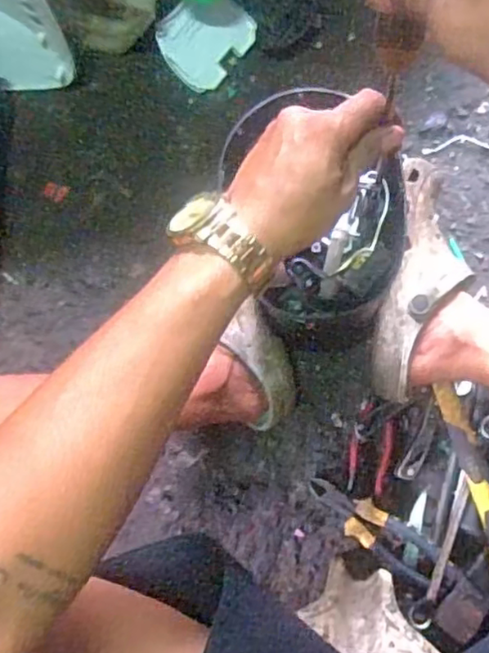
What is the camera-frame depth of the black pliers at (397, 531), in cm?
70.2
